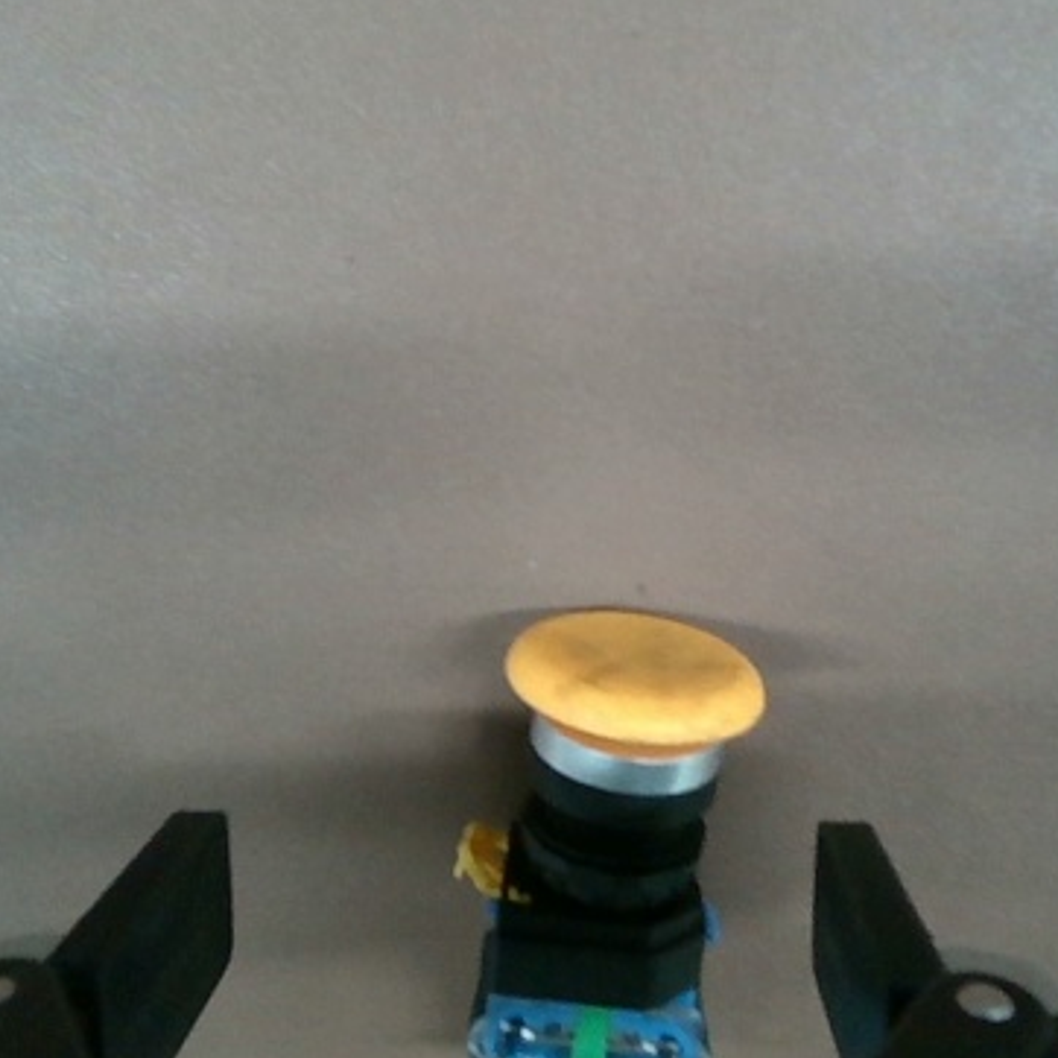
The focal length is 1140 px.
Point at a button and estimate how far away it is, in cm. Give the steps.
Position in the image: (603, 878)
Opposite edges: (460, 856), (703, 894)
Span in the image = sqrt((703 - 460)^2 + (894 - 856)^2) = 246 px
Real span ≈ 3.8 cm
Depth = focal length * real span / span in the image = 1140 * 3.8 / 246 = 17.6 cm
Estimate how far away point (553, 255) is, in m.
0.177
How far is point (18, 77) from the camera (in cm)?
17.3
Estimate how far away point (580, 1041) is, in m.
0.168
